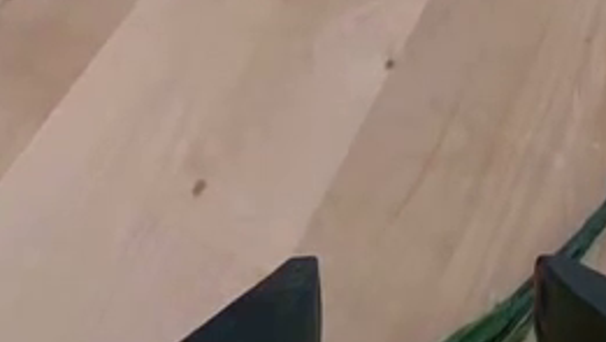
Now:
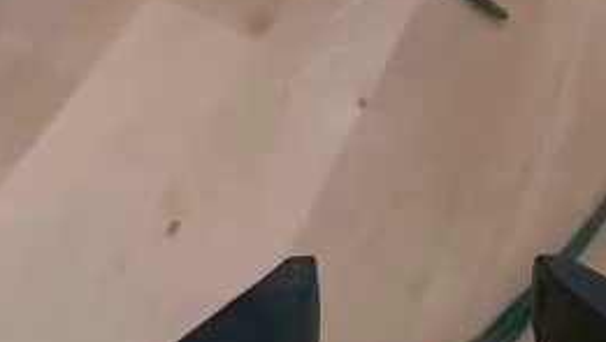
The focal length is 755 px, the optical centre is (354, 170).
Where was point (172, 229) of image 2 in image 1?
[198, 189]
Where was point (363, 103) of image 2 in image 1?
[391, 64]
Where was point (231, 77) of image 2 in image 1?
[257, 37]
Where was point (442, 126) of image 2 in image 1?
[471, 88]
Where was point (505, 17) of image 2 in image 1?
out of view
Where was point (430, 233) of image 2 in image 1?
[459, 196]
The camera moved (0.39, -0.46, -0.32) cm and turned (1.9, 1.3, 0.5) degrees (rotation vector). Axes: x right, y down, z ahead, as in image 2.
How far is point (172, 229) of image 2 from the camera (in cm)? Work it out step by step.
Same point in image 1: (198, 189)
Lens distortion: small
Without the rotation = (198, 189) rotated by (-1.9, -1.3, -0.5) degrees = (180, 216)
Parallax in y = 216 - 229 = -13 px
Pixels from centre = 216 - 170 = 46 px
Depth = (focal length * move down - pixels from centre * move ahead) / parallax = (755 * (-0.46) - 46 * (-0.32)) / (-13) = (-347.3 - (-14.72)) / (-13) = -332.58 / (-13) = 25.6 cm
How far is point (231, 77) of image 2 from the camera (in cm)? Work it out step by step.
Same point in image 1: (257, 37)
Lens distortion: small
Without the rotation = (257, 37) rotated by (-1.9, -1.3, -0.5) degrees = (239, 63)
Parallax in y = 63 - 77 = -14 px
Pixels from centre = 63 - 170 = -107 px
Depth = (focal length * move down - pixels from centre * move ahead) / parallax = (755 * (-0.46) - (-107) * (-0.32)) / (-14) = (-347.3 - 34.24) / (-14) = -381.54 / (-14) = 27.3 cm
